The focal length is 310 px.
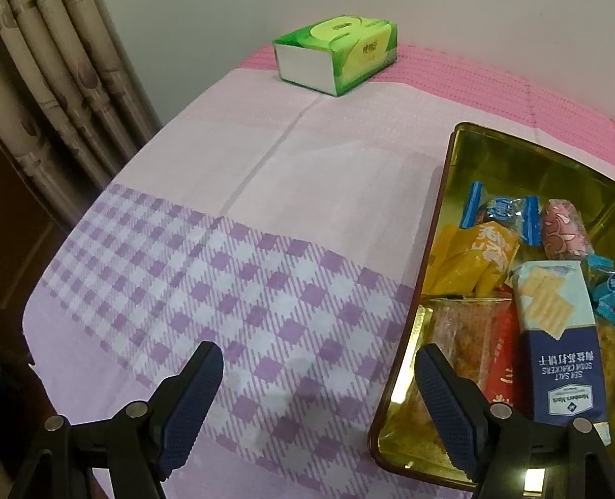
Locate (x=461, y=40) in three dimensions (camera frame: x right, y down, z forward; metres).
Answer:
(0.220, -0.307, 0.340)

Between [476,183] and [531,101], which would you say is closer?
[476,183]

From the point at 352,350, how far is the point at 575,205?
23.4cm

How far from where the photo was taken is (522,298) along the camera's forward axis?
0.15 metres

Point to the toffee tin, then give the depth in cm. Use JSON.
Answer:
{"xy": [494, 142], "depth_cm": 20.1}

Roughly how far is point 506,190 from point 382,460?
226mm

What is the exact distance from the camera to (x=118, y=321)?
204 millimetres

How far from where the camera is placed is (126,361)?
0.608 feet

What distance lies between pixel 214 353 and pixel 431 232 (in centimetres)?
11.9

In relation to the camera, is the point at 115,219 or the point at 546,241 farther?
the point at 115,219

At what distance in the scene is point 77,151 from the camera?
2.093 ft

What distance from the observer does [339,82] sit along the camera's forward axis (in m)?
0.31

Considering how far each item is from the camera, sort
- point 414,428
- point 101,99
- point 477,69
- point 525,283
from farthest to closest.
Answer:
point 101,99 > point 477,69 > point 525,283 > point 414,428

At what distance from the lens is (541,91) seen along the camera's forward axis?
30.5cm

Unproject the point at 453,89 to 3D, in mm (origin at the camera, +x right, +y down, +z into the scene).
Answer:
(175, -196, 315)

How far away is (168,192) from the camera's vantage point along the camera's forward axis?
0.883 feet

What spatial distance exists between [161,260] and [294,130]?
0.17m

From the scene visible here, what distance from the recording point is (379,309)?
0.18 m
